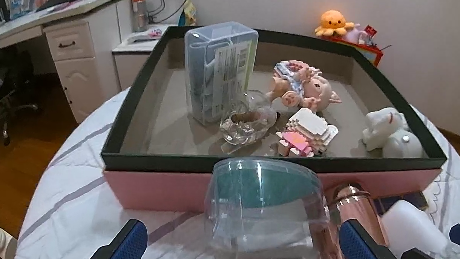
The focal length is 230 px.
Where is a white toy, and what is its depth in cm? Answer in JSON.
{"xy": [390, 132], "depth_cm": 18.9}
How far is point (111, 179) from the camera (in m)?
0.131
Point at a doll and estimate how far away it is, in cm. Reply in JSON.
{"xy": [307, 87], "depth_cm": 22.9}
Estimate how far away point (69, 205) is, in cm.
14.6
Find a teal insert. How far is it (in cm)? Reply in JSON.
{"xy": [264, 185], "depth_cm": 10.3}
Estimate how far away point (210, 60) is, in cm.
17.1
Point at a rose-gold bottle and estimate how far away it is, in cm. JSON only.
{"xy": [352, 211], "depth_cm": 13.6}
